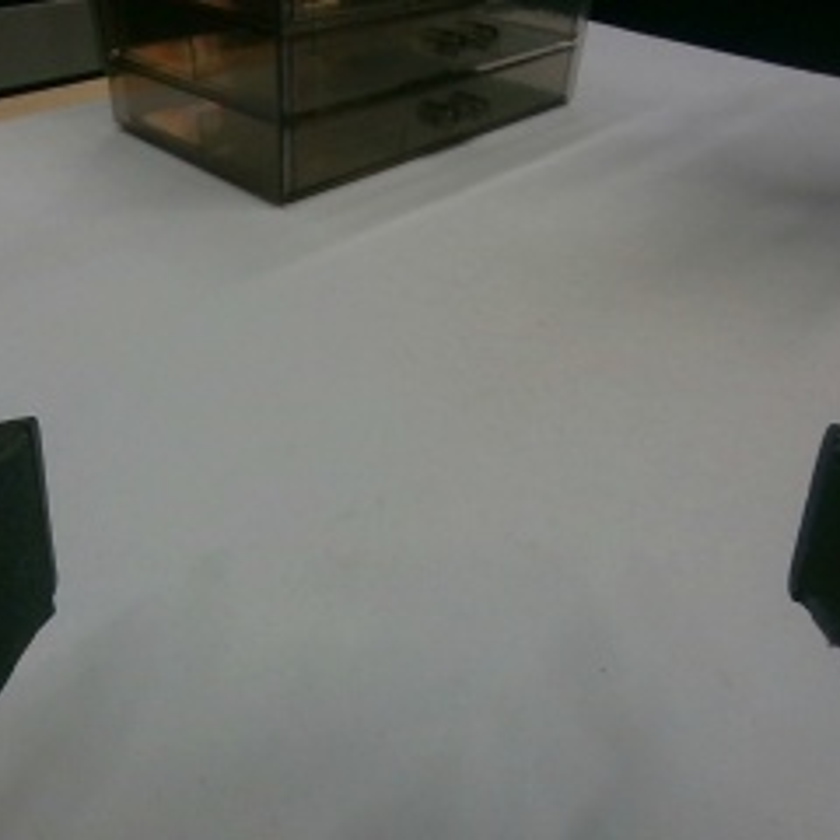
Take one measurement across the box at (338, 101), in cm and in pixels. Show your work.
True size ≈ 26.1 cm
Endpoints: (113, 101), (568, 101)
Size in the image = 568 - 113 = 455 px
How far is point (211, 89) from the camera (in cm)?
32.8
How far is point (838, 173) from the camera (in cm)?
39.3
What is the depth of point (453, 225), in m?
0.33
